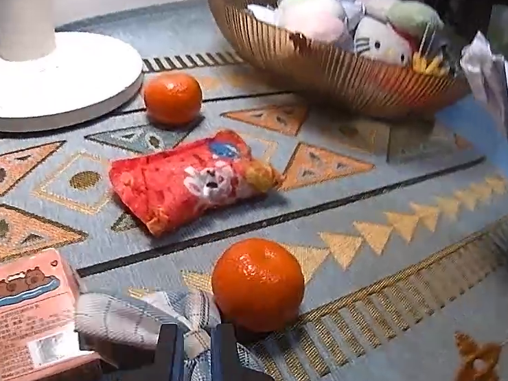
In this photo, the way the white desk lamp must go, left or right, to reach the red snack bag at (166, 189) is right.
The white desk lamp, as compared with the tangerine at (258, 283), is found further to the left in the image.
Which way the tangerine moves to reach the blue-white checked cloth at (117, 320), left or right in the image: left.
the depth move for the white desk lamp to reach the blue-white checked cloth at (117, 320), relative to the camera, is closer
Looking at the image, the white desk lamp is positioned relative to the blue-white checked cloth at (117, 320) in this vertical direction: up.
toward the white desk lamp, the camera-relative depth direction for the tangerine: farther
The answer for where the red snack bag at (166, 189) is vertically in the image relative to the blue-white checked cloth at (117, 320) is up.
